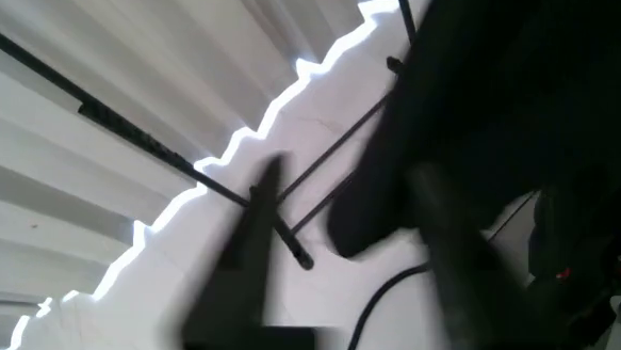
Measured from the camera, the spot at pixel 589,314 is 25.6 inches away.
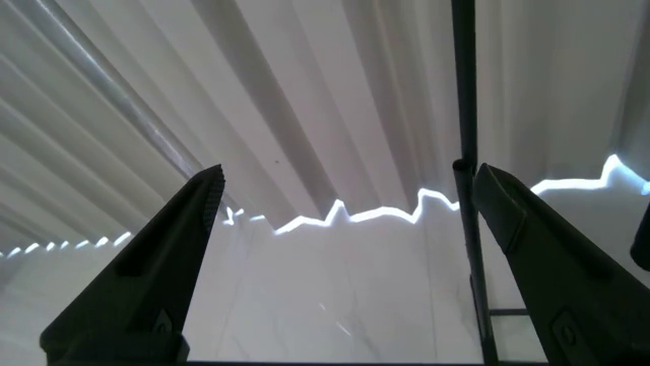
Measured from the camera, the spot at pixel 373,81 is 35.9 inches away.
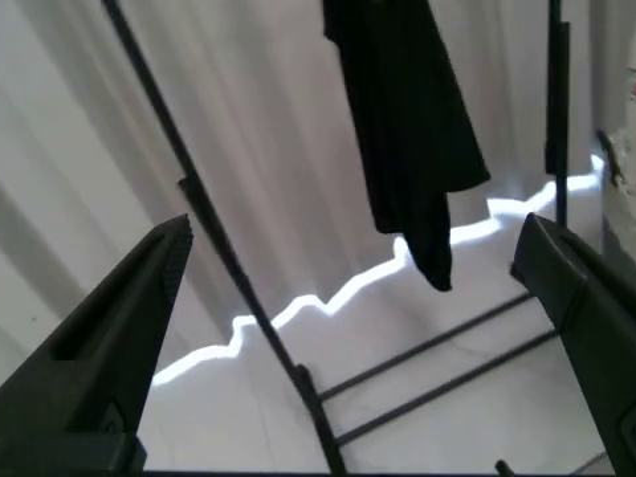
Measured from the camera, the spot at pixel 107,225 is 45.1 inches away.
